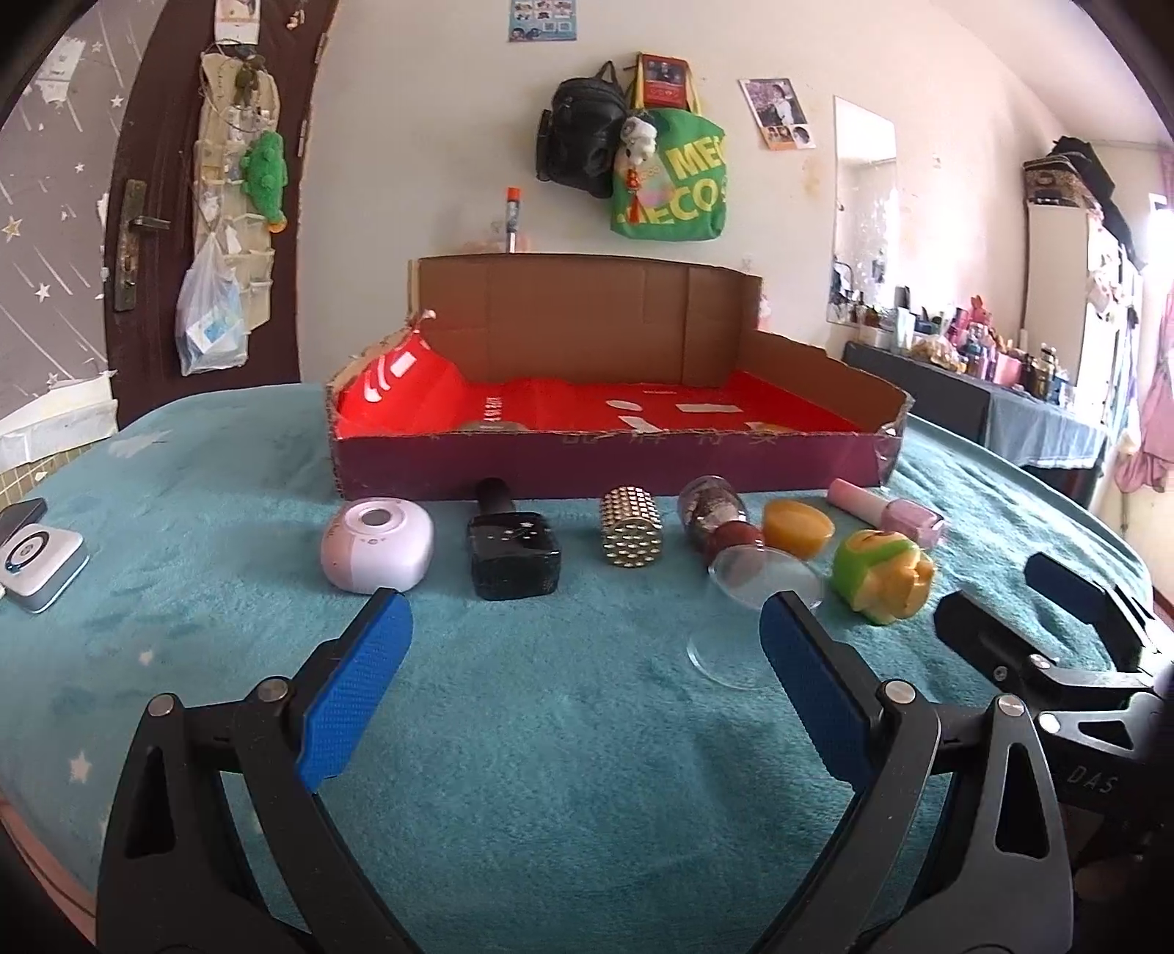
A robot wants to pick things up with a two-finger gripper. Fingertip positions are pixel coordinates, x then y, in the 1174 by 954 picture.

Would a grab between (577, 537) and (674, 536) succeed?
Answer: Yes

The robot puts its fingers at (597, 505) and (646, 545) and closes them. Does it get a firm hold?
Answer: No

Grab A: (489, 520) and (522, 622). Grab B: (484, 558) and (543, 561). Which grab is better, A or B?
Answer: A

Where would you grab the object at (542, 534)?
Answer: [[460, 541], [575, 586]]

